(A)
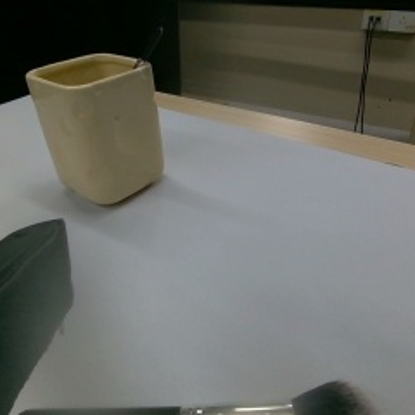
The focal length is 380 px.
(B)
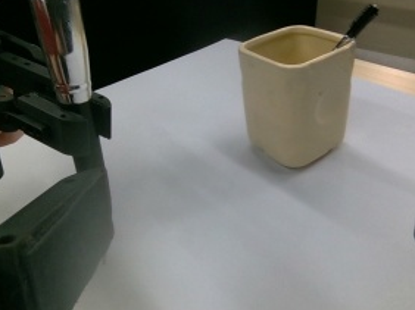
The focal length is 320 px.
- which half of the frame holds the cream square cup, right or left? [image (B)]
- Right.
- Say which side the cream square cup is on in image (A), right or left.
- Left.
